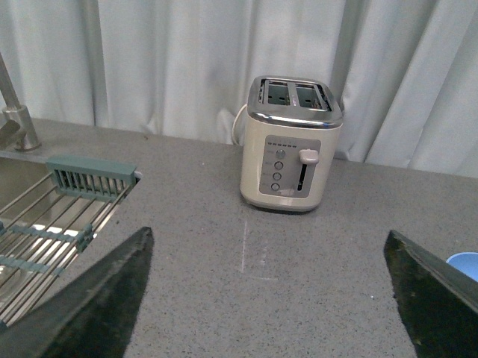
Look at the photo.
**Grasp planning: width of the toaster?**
0.141 m.

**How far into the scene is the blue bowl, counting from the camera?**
0.409 m.

